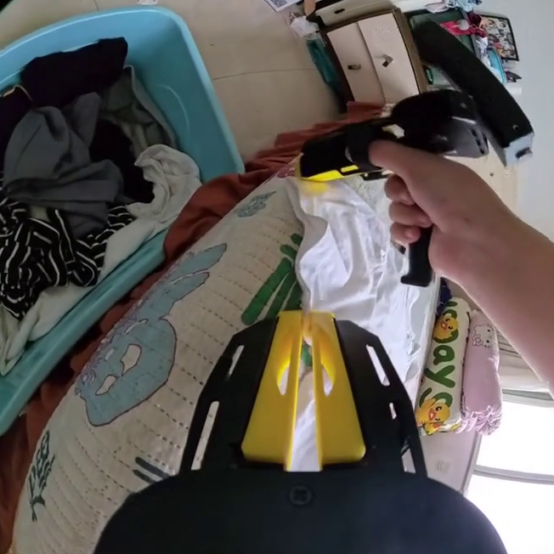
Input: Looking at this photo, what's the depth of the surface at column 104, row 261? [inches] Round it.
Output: 12
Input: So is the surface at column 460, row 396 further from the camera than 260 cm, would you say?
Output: No.
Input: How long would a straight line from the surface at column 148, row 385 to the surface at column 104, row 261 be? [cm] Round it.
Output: 26
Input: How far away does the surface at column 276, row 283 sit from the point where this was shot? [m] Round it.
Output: 0.19
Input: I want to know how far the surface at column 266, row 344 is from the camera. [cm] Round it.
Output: 10
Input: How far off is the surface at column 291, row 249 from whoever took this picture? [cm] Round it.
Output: 21
